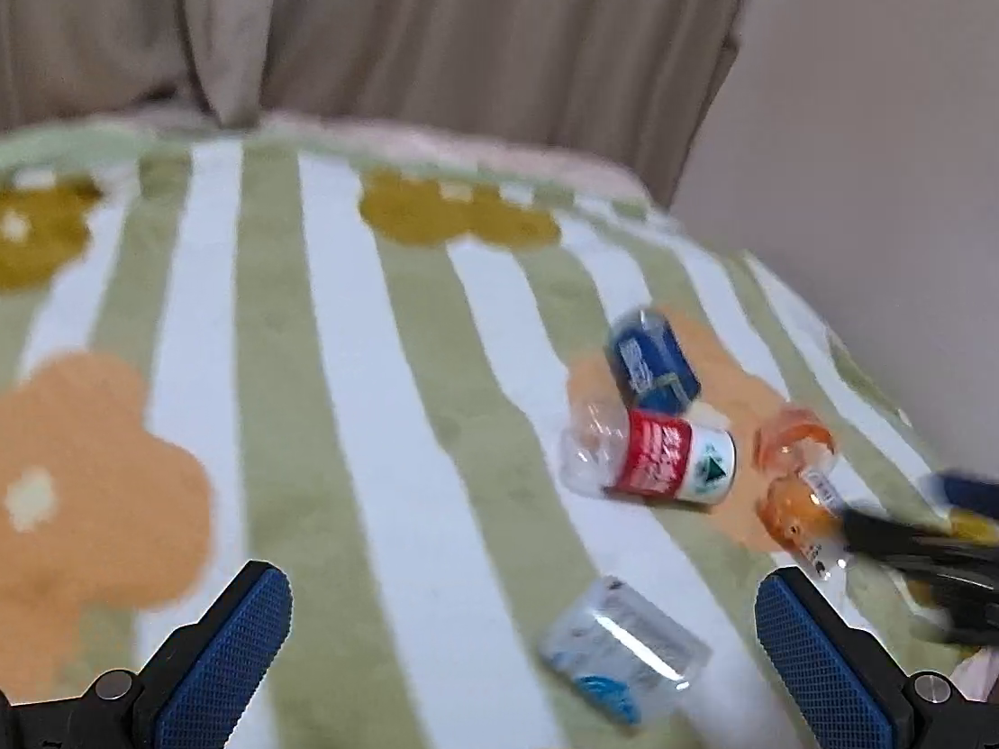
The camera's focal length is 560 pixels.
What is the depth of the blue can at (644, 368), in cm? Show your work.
True size ≈ 6.6 cm
Opposite edges: (617, 383), (681, 349)
Size in pixels = sqrt((681 - 617)^2 + (383 - 349)^2) = 72 px
Distance = focal length * true size / size in pixels = 560 * 6.6 / 72 = 51.3 cm
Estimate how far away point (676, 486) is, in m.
0.391
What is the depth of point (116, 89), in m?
0.583
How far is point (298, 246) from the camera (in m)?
0.503
